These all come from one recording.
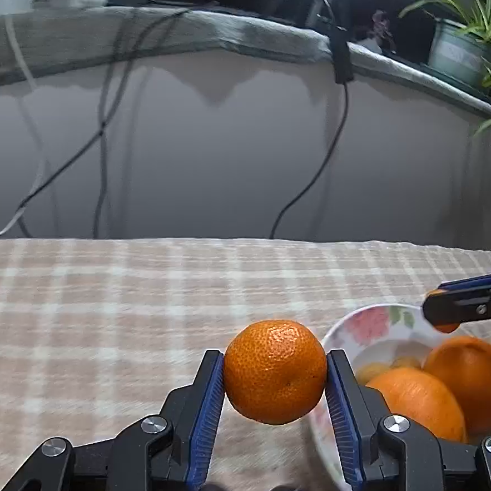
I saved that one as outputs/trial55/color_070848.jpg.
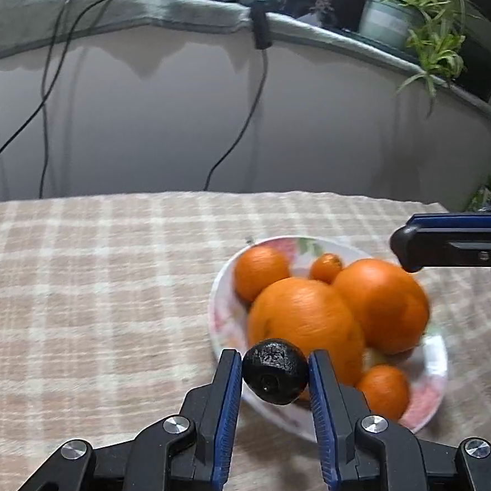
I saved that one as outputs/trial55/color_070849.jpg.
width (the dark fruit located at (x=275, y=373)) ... 1.0 inches
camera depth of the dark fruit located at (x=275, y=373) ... 4.7 inches
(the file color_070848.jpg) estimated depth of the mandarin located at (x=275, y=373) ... 4.2 inches
